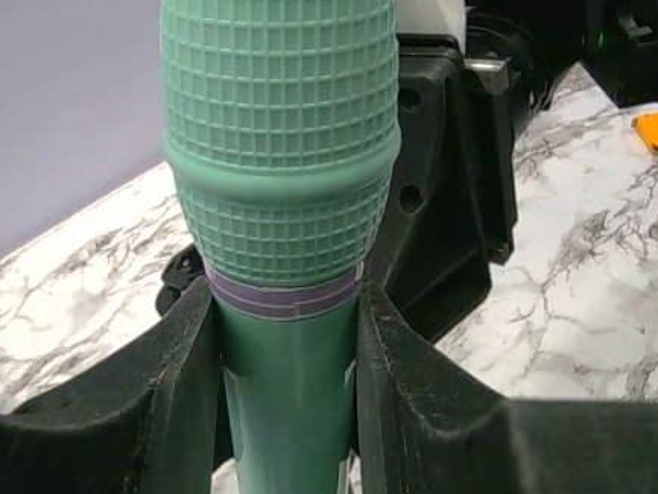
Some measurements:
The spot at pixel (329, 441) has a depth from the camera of 14.8 centimeters.
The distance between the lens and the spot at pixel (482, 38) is 23.9 centimeters.
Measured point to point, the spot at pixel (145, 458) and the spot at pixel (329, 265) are 5.3 centimeters apart.
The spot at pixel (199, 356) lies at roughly 10.8 centimeters from the camera.
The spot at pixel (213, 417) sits 12.4 centimeters from the camera.
